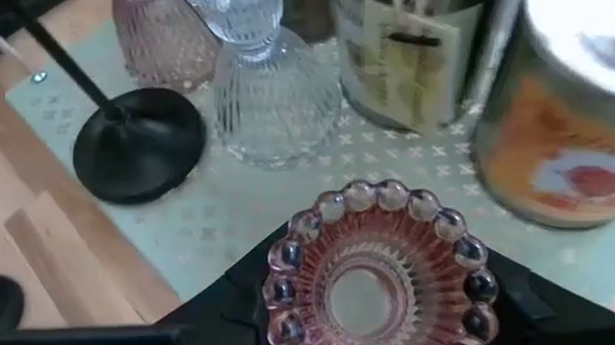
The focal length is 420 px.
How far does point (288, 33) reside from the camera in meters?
0.186

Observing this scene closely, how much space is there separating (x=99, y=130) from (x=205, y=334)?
7.57 inches

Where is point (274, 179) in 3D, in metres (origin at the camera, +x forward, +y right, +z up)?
(0.202, -0.016, -0.003)

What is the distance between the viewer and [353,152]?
20.3 centimetres

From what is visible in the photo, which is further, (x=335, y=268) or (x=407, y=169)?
(x=407, y=169)

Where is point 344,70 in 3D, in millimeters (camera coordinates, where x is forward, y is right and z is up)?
(193, 18, 48)

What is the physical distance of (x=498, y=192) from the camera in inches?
6.94

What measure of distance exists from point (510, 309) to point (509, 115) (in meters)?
0.095

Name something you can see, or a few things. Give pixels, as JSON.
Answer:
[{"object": "clear glass", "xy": [258, 63]}]

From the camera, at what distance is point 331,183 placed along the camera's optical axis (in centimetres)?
19.7

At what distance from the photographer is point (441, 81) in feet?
0.454

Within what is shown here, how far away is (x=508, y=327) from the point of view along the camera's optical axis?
0.063 m

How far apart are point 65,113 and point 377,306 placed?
0.229 meters

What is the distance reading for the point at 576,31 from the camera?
115 mm

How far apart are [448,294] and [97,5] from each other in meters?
0.543

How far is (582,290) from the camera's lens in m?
0.159

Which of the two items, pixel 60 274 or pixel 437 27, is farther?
pixel 60 274
